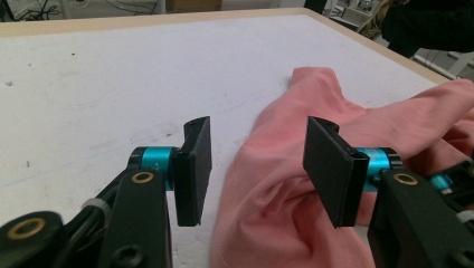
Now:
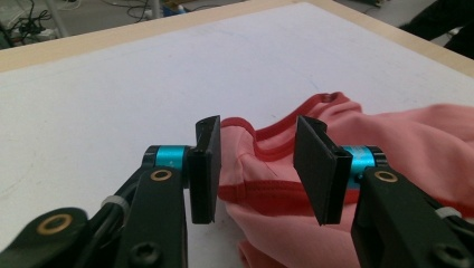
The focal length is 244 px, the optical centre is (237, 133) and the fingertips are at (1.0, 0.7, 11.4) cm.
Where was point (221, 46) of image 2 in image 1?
[239, 36]
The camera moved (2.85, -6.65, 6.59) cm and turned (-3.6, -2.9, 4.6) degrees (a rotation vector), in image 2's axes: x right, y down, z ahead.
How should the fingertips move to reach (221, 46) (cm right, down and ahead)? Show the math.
Same point in image 1: (239, 36)
Lens distortion: small
With the camera's turn undone = (239, 36) rotated by (3.6, 2.9, -4.6) degrees = (243, 17)
Shift in y = 17 - 46 = -29 px
Pixels from centre = 17 - 133 = -116 px
Depth = (focal length · move down - pixels from centre · move ahead) / shift = (244 · (-6.65) - (-116) · 6.59) / (-29) = (-1622.6 - (-764.44)) / (-29) = -858.16 / (-29) = 29.6 cm
Right of the camera ≈ -1.9 cm
Down from the camera ≈ -10.7 cm
From the fingertips = (right, down, depth) - fingertips = (-1.9, -10.7, 29.6) - (1.0, 0.7, 11.4) = (-2.9, -11.4, 18.2) cm
Between the fingers? no
